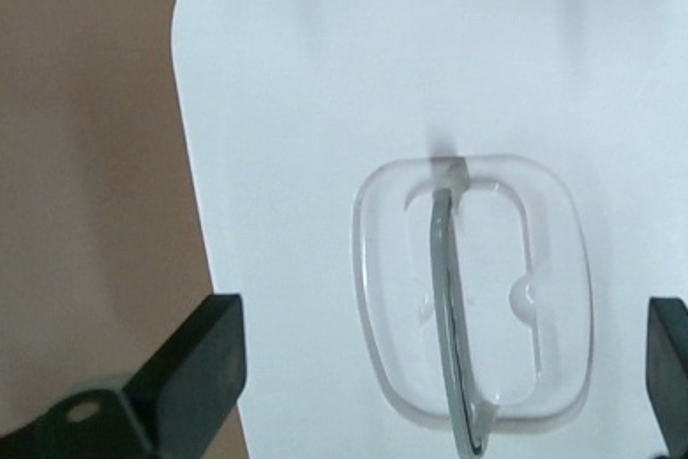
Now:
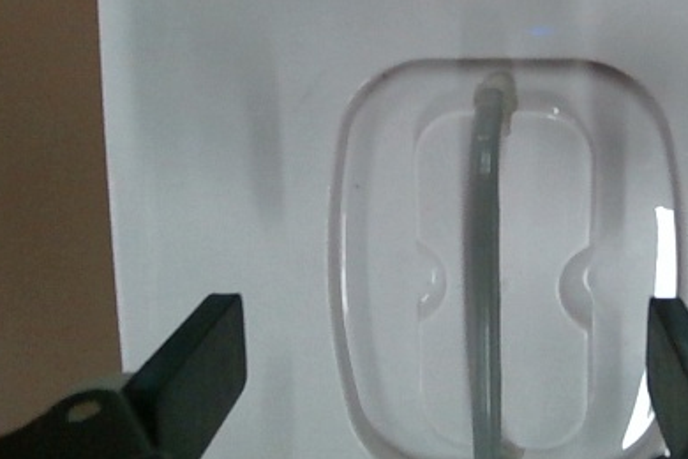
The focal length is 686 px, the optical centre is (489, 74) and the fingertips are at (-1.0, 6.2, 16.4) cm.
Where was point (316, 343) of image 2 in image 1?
[354, 341]
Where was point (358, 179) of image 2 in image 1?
[370, 236]
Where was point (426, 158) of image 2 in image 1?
[413, 221]
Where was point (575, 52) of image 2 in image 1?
[505, 150]
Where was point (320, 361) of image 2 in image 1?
[357, 352]
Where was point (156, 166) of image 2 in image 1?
[236, 226]
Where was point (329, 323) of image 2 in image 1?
[360, 328]
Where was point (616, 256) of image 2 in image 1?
[547, 279]
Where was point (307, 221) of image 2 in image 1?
[339, 263]
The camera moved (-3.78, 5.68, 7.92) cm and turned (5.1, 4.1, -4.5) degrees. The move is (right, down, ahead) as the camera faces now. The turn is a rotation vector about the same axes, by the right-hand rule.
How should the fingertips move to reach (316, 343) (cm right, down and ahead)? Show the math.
In image 1: (354, 341)
Lens distortion: small
With the camera's turn undone = (354, 341) rotated by (-5.1, -4.1, 4.5) degrees = (271, 405)
Shift in y = 405 - 343 = 62 px
Pixels from centre = 405 - 74 = 331 px
Depth = (focal length · move down - pixels from centre · move ahead) / shift = (686 · 5.68 - 331 · 7.92) / 62 = (3896.48 - 2621.52) / 62 = 1274.96 / 62 = 20.6 cm
Right of the camera = (x - centre x) · depth / focal length = (316 - 489) · 20.6 / 686 = -5.2 cm
Down from the camera = (y - centre y) · depth / focal length = (343 - 74) · 20.6 / 686 = 8.1 cm
Offset = (right, down, depth) - fingertips = (-5.2, 8.1, 20.6) - (-1.0, 6.2, 16.4) = (-4.2, 1.9, 4.2) cm
Between the fingers? no
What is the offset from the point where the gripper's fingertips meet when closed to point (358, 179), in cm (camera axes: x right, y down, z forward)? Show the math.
In image 1: (370, 236)
Lens distortion: small
With the camera's turn undone = (370, 236) rotated by (-5.1, -4.1, 4.5) degrees = (300, 293)
Shift in y = 293 - 179 = 114 px
Pixels from centre = 293 - 74 = 219 px
Depth = (focal length · move down - pixels from centre · move ahead) / shift = (686 · 5.68 - 219 · 7.92) / 114 = (3896.48 - 1734.48) / 114 = 2162 / 114 = 19.0 cm
Right of the camera = (x - centre x) · depth / focal length = (358 - 489) · 19.0 / 686 = -3.6 cm
Down from the camera = (y - centre y) · depth / focal length = (179 - 74) · 19.0 / 686 = 2.9 cm
Offset = (right, down, depth) - fingertips = (-3.6, 2.9, 19.0) - (-1.0, 6.2, 16.4) = (-2.6, -3.3, 2.6) cm
Between the fingers? no
